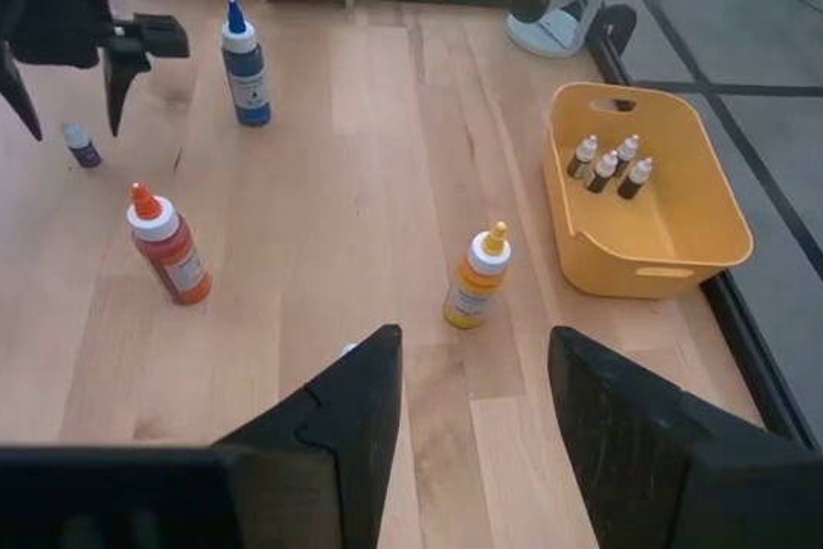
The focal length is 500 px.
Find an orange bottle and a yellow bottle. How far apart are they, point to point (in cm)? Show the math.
Orange bottle: pixel (160, 229), depth ≈ 31.3 cm
Yellow bottle: pixel (479, 279), depth ≈ 34.6 cm
Difference across the image ≈ 20.9 cm
Depth difference = 34.6 - 31.3 = 3.3 cm
Distance = √(difference across the image² + depth difference²) = √(20.9² + 3.3²) = 21.2 cm
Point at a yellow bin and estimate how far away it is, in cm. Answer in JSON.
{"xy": [648, 244], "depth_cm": 47.8}
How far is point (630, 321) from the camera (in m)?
0.434
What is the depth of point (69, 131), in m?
0.408
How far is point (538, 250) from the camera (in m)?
0.461
